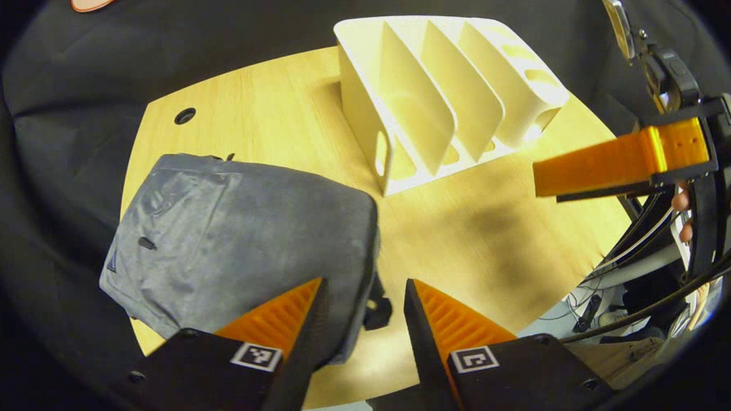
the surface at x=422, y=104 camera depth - 33 cm
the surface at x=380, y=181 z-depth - 37 cm
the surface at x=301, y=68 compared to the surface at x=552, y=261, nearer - the surface at x=552, y=261
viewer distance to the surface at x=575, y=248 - 34 cm
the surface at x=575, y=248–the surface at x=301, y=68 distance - 72 cm
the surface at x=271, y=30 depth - 44 cm
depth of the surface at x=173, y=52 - 37 cm
